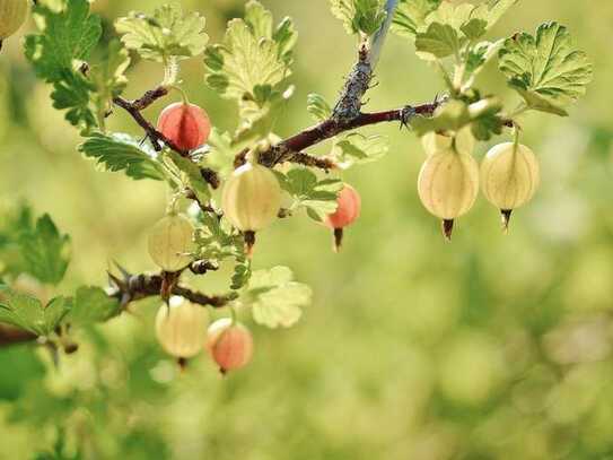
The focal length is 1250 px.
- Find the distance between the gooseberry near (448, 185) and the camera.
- 29.7 cm
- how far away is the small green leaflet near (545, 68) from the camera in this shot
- 30.4 cm
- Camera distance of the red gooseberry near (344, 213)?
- 34.5 cm
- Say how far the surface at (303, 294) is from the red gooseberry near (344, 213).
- 4.9 cm
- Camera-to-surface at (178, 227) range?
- 31.7 cm
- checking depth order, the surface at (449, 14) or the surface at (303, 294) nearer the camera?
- the surface at (449, 14)
